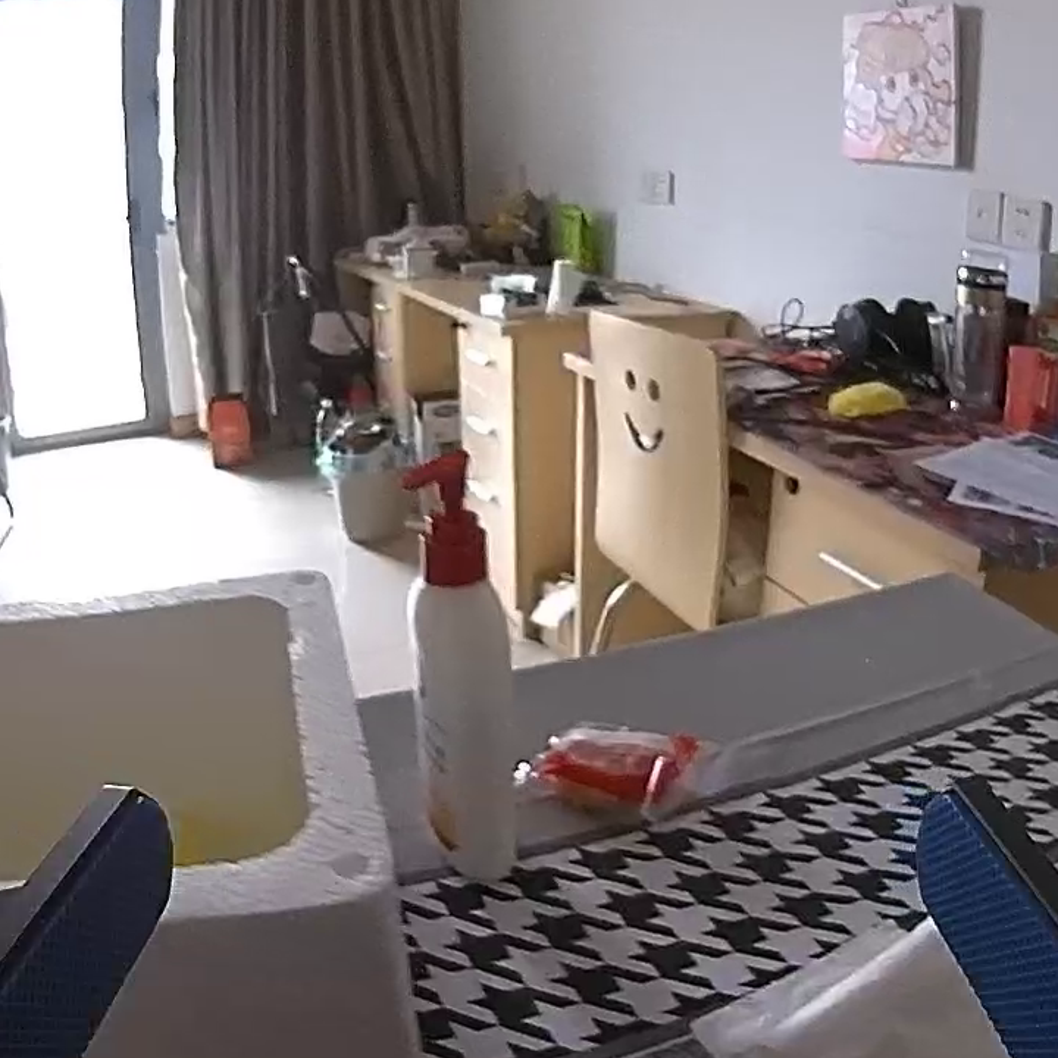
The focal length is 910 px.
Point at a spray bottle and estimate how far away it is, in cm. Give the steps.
Position in the image: (457, 622)
Edge pixels: (415, 669), (510, 662)
Apparent span = √((510 - 415)² + (669 - 662)²) = 95 px
Physical span ≈ 3.8 cm
Depth = focal length · physical span / apparent span = 910 · 3.8 / 95 = 36.4 cm
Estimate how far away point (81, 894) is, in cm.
8.2
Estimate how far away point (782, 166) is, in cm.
168.2
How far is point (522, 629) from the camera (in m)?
2.003
